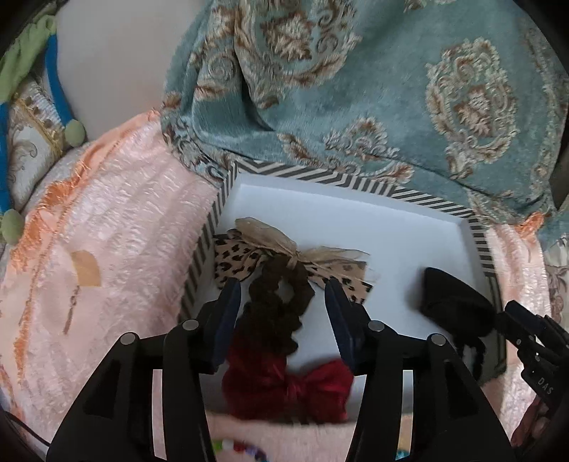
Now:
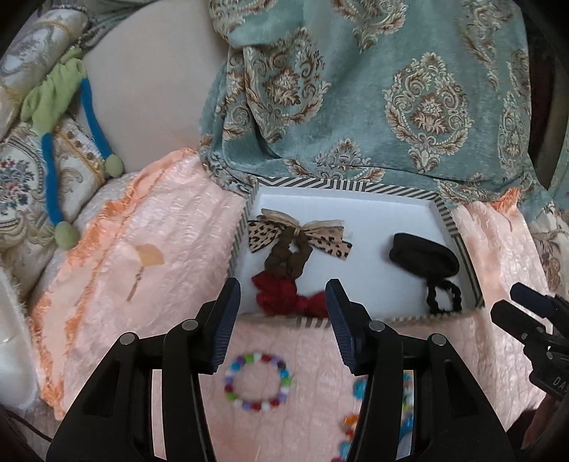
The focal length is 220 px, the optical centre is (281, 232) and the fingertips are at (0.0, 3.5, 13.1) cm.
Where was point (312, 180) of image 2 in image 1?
[319, 172]
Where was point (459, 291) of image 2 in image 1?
[484, 350]
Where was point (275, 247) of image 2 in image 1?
[255, 287]
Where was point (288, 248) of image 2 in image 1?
[276, 291]
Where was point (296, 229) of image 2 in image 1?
[291, 258]
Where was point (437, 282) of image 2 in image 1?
[465, 340]
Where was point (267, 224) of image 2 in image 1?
[245, 243]
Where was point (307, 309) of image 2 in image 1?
[302, 396]
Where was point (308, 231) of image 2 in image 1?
[310, 265]
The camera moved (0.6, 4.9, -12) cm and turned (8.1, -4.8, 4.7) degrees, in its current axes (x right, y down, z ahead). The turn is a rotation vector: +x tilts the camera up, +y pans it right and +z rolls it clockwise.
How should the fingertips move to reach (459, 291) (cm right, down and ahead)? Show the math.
Match in image 1: (484, 350)
Lens distortion: too large to triangulate
Depth ≈ 22.0 cm
Right of the camera ≈ 24.4 cm
Down from the camera ≈ 8.1 cm
From the fingertips = (right, down, depth) - fingertips = (24.4, 8.1, 22.0) - (0.0, 3.5, 13.1) = (24.4, 4.6, 8.9) cm
Would closing now pinch that exact spot? no
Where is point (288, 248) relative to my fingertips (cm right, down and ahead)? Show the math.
Match in image 1: (276, 291)
Lens distortion: small
Without the rotation = (276, 291) rotated by (-8.1, 4.8, -4.7) degrees = (301, 326)
Shift in y = 326 - 248 = 78 px
Pixels from centre = 326 - 232 = 94 px
Depth = (focal length × move down - pixels from centre × move ahead) / shift = (220 × 4.9 - 94 × (-12)) / 78 = (1078 - (-1128)) / 78 = 2206 / 78 = 28.3 cm
Right of the camera = (x - centre x) × depth / focal length = (288 - 281) × 28.3 / 220 = 0.9 cm
Down from the camera = (y - centre y) × depth / focal length = (248 - 232) × 28.3 / 220 = 2.1 cm
From the fingertips = (right, down, depth) - fingertips = (0.9, 2.1, 28.3) - (0.0, 3.5, 13.1) = (0.9, -1.4, 15.2) cm
Would closing now pinch that exact spot? no
